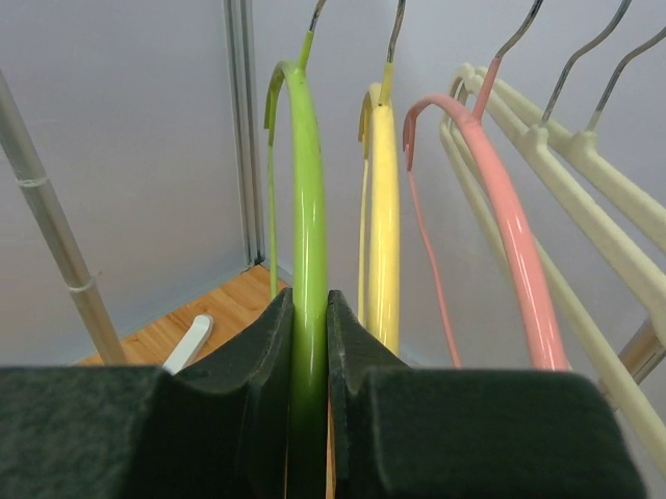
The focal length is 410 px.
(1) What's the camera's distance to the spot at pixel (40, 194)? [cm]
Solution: 33
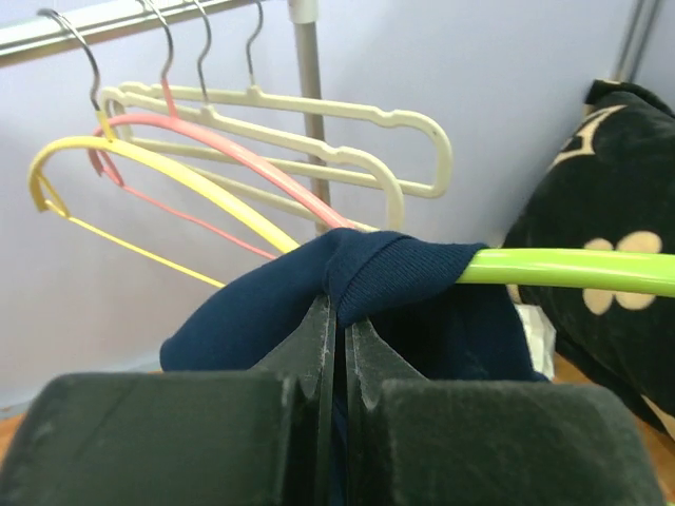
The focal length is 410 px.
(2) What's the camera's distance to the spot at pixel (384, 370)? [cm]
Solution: 8
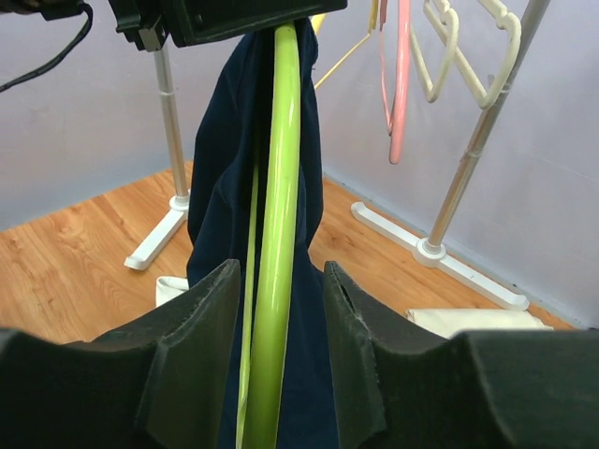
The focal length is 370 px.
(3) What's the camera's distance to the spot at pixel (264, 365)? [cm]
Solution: 11
